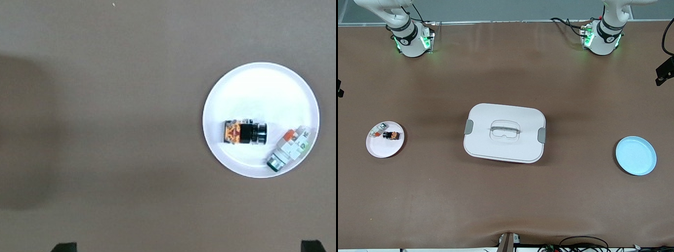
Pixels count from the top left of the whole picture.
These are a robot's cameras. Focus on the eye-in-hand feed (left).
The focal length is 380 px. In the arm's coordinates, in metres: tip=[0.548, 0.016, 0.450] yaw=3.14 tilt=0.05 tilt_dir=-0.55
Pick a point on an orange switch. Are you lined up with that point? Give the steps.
Orange switch: at (243, 132)
Where the gripper would land: (216, 122)
Error right in the image ≈ 0.042 m
Error up in the image ≈ -0.014 m
Image right, in the arm's axes = (cos(yaw), sin(yaw)) = (cos(3.14), sin(3.14)) = (-1.000, 0.002)
Image up, in the arm's axes = (-sin(yaw), cos(yaw)) = (-0.002, -1.000)
Move = error right × image right + error up × image up = 0.042 × (-1.000, 0.002) + (-0.014) × (-0.002, -1.000) = (-0.042, 0.014) m
New position = tip + move = (0.548, 0.016) + (-0.042, 0.014) = (0.506, 0.030) m
Length of the move = √((-0.042)² + 0.014²) = 0.044 m
Lined up (within 0.02 m)? 0.044 ≥ 0.02, so no
